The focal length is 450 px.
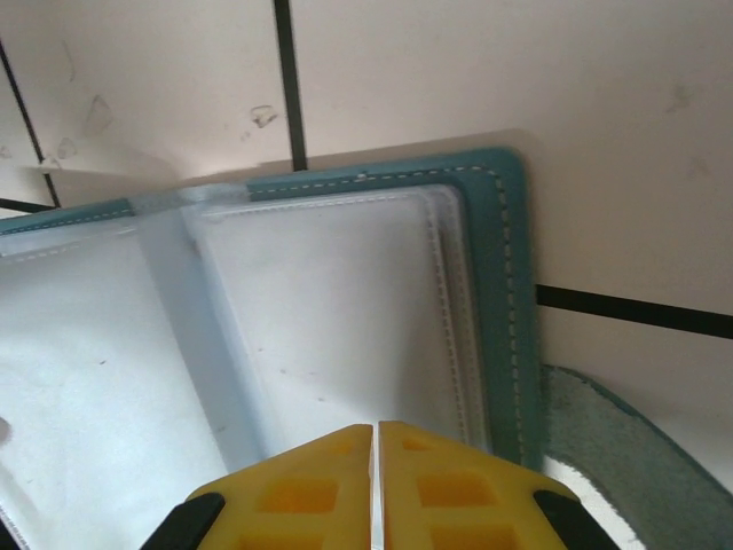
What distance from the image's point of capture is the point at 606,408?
79mm

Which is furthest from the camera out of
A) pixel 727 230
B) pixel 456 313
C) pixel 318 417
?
pixel 318 417

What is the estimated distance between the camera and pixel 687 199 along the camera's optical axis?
6.3cm

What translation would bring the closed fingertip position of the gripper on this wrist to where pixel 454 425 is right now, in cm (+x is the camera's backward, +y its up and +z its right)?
(-0.4, 0.3, 1.7)

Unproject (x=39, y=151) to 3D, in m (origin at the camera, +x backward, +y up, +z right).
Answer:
(-0.138, 0.040, -0.101)

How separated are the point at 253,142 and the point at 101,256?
44 millimetres

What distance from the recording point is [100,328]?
10.3cm

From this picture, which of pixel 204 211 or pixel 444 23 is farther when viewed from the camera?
pixel 204 211

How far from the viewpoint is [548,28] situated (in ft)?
0.207

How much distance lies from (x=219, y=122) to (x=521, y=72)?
6.4 cm

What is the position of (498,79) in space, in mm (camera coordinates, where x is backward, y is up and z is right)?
(-69, 31, 20)

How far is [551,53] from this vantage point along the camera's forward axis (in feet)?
0.211

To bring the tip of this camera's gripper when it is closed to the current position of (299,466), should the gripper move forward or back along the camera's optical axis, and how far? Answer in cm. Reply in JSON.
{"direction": "back", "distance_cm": 2.2}

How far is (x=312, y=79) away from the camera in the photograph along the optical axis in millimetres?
84

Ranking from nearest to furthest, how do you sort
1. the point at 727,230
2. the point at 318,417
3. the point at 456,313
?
1. the point at 727,230
2. the point at 456,313
3. the point at 318,417

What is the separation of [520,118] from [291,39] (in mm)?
44

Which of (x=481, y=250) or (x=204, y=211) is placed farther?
(x=204, y=211)

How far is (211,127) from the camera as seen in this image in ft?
0.330

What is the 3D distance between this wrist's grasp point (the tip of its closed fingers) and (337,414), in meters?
0.018

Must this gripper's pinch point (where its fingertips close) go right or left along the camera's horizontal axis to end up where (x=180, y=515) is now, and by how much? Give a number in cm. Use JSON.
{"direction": "left", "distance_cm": 2.6}

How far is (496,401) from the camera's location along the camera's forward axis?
0.090 meters

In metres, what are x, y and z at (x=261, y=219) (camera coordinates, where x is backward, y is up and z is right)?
(-0.097, 0.013, -0.022)

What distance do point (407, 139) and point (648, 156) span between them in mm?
37

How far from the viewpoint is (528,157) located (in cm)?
7.1

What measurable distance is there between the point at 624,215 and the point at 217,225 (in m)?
0.082

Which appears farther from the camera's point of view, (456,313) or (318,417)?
(318,417)
